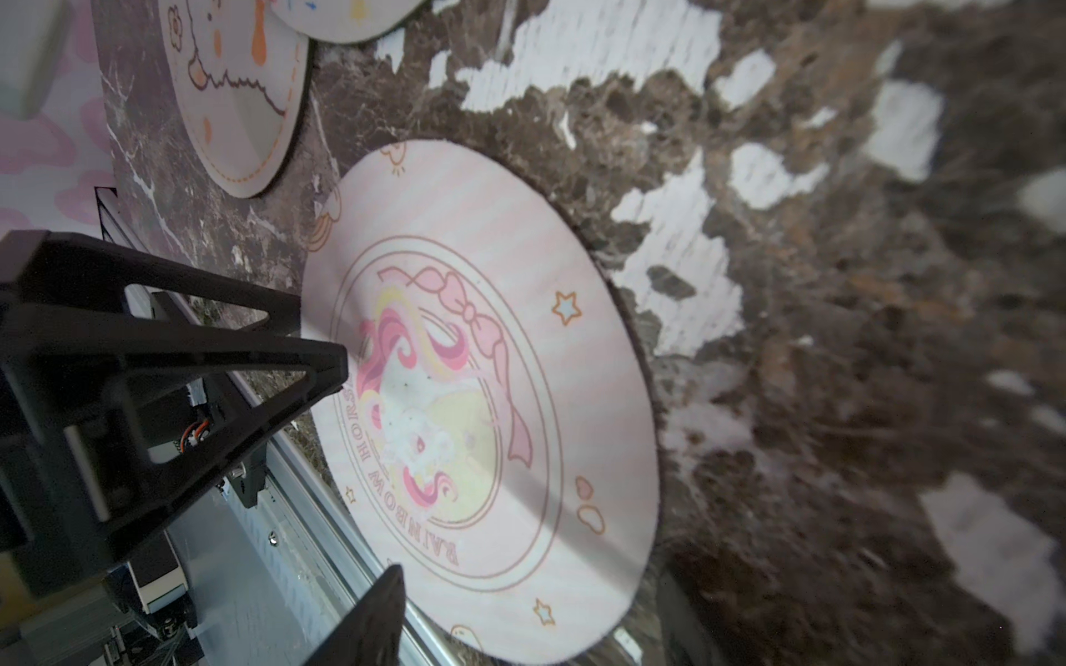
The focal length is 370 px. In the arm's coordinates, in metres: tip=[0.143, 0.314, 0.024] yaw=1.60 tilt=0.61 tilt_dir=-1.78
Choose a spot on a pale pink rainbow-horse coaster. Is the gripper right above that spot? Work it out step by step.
Pale pink rainbow-horse coaster: at (486, 431)
Going straight down, the gripper lands at: (566, 500)
Gap right in the picture ~ -0.032 m
Gap up in the picture ~ 0.011 m
Picture right, in the arm's axes = (cos(yaw), sin(yaw)) = (cos(1.60), sin(1.60)) = (-0.029, 1.000)
Picture up, in the arm's axes = (-sin(yaw), cos(yaw)) = (-1.000, -0.029)
Move = gap right * picture right + gap up * picture up = -0.032 * (-0.029, 1.000) + 0.011 * (-1.000, -0.029) = (-0.010, -0.032) m
Goal = tip + move = (0.143, 0.314) + (-0.010, -0.032) = (0.133, 0.282) m
Length of the move = sqrt((-0.010)**2 + (-0.032)**2) = 0.034 m
Lined up (within 0.02 m)? 0.034 >= 0.02, so no
